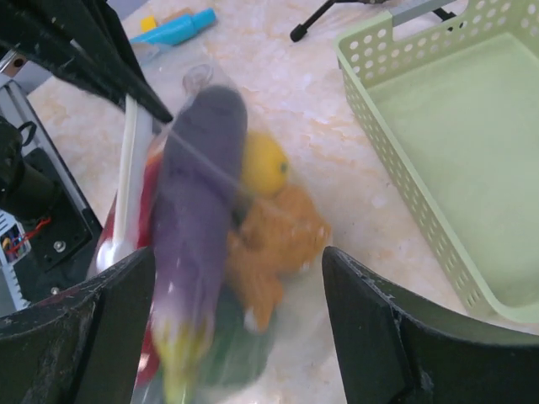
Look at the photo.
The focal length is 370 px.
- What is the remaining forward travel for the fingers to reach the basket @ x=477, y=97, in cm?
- Approximately 24.8 centimeters.
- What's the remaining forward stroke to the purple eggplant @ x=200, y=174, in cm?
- 5.5 centimeters or so.
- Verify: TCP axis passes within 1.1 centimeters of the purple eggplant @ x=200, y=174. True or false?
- false
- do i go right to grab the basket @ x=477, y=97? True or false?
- true
